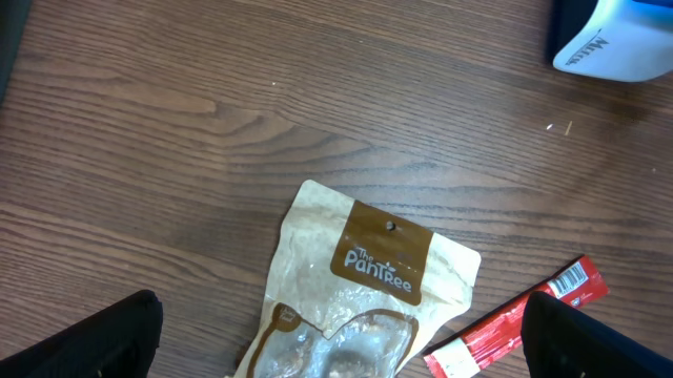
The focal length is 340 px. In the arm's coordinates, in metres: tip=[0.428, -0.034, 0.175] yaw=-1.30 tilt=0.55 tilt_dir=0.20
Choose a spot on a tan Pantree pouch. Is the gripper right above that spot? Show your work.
Tan Pantree pouch: pixel (370, 282)
Going straight down, the gripper lands at: (326, 255)
Gap right in the picture ≈ 0.031 m
Gap up in the picture ≈ -0.019 m
Picture right, in the arm's axes = (cos(yaw), sin(yaw)) = (cos(-1.30), sin(-1.30)) = (0.267, -0.964)
Picture up, in the arm's axes = (-sin(yaw), cos(yaw)) = (0.964, 0.267)
Move = gap right × picture right + gap up × picture up = 0.031 × (0.267, -0.964) + (-0.019) × (0.964, 0.267) = (-0.010, -0.035) m
New position = tip + move = (0.428, -0.034) + (-0.010, -0.035) = (0.418, -0.069) m
Distance to move = √((-0.010)² + (-0.035)²) = 0.036 m
Lined up (within 0.02 m)? 0.036 ≥ 0.02, so no
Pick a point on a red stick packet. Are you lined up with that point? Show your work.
Red stick packet: pixel (489, 339)
Going straight down, the gripper lands at: (326, 255)
Gap right in the picture ≈ 0.129 m
Gap up in the picture ≈ -0.067 m
Picture right, in the arm's axes = (cos(yaw), sin(yaw)) = (cos(-1.30), sin(-1.30)) = (0.267, -0.964)
Picture up, in the arm's axes = (-sin(yaw), cos(yaw)) = (0.964, 0.267)
Move = gap right × picture right + gap up × picture up = 0.129 × (0.267, -0.964) + (-0.067) × (0.964, 0.267) = (-0.030, -0.142) m
New position = tip + move = (0.428, -0.034) + (-0.030, -0.142) = (0.398, -0.176) m
Distance to move = √((-0.030)² + (-0.142)²) = 0.145 m
Lined up (within 0.02 m)? 0.145 ≥ 0.02, so no
